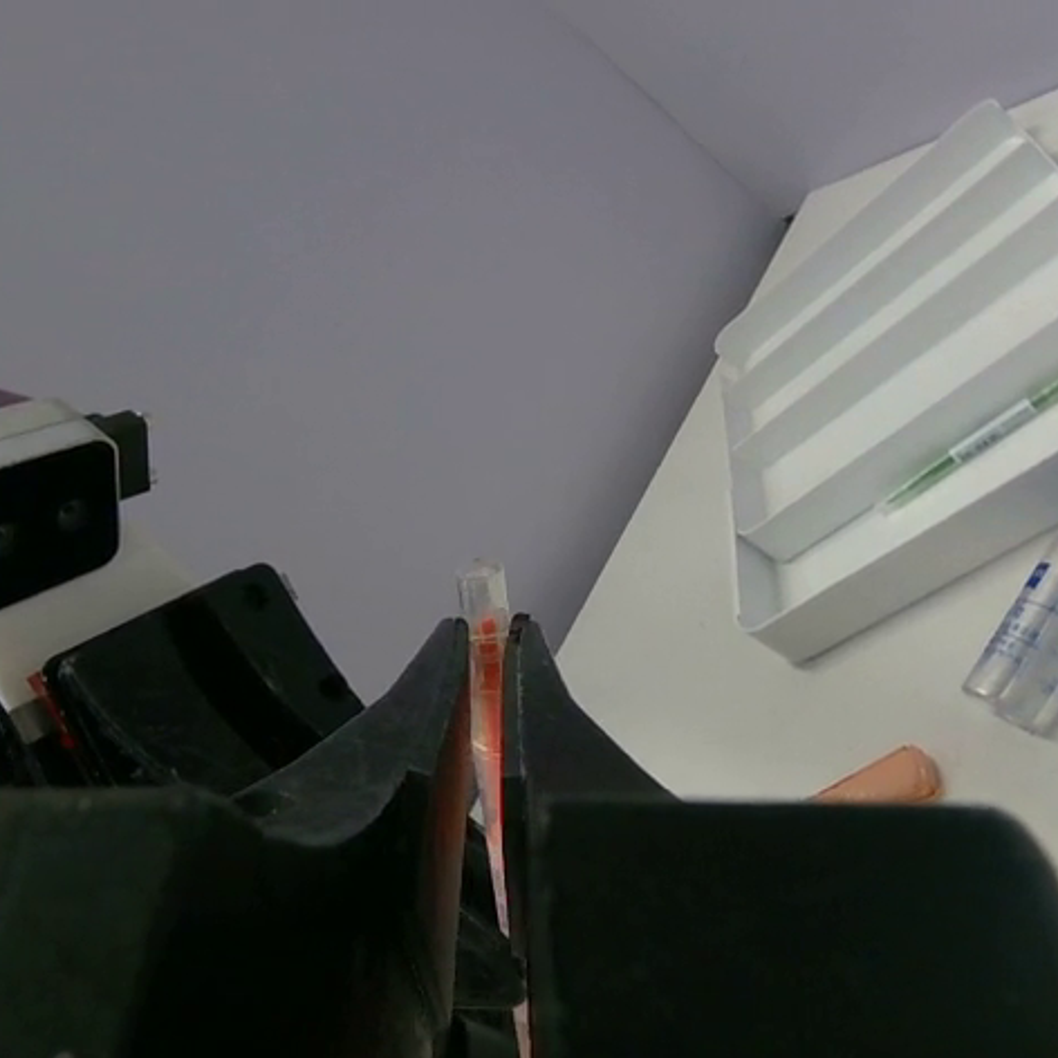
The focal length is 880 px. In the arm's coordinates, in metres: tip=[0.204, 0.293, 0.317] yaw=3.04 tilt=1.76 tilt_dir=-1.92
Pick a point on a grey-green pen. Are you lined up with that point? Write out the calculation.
Grey-green pen: pixel (1007, 422)
Where the gripper would land if lowered vertically: right of the image
Offset right in the image ≈ 0.076 m, after correcting for the viewing angle (in raw pixels, the point is left of the landing spot)
Offset up in the image ≈ 0.321 m
Image right, in the arm's axes = (cos(yaw), sin(yaw)) = (cos(3.04), sin(3.04)) = (-0.995, 0.101)
Image up, in the arm's axes = (-sin(yaw), cos(yaw)) = (-0.101, -0.995)
Move = offset right × image right + offset up × image up = 0.076 × (-0.995, 0.101) + 0.321 × (-0.101, -0.995) = (-0.108, -0.312) m
New position = tip + move = (0.204, 0.293) + (-0.108, -0.312) = (0.096, -0.019) m
Distance to move = √((-0.108)² + (-0.312)²) = 0.330 m
Lined up (within 0.02 m)? 0.330 ≥ 0.02, so no
